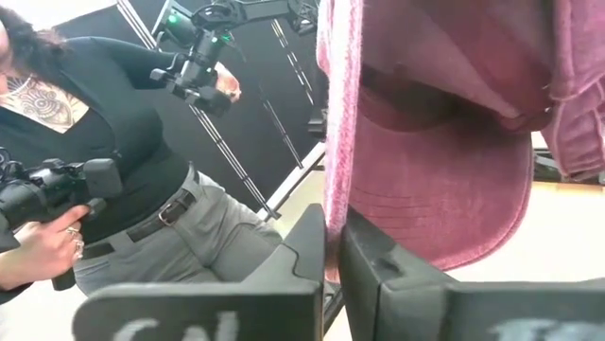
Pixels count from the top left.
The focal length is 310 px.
How far is the person @ (113, 152) from where the picture was taken (m)? No need to be exact. Format: JSON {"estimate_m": 0.6}
Distance of the spot at pixel (262, 91) relative to the spot at pixel (275, 75) (m)? No need to be exact. Format: JSON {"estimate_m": 0.2}
Given the spot at pixel (492, 153) and the spot at pixel (220, 160), return the one farther from the camera. Format: JSON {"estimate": "spot at pixel (220, 160)"}
Has the spot at pixel (548, 232) got more than 0.2 m of space between it and the camera? Format: JSON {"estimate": true}
Please report the distance between the lens and the spot at pixel (288, 129). Answer in m. No need to be exact. Format: JSON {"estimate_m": 2.9}
Could you estimate how far the spot at pixel (262, 91) is from the camera (m)? No need to be exact. Format: JSON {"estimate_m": 2.7}
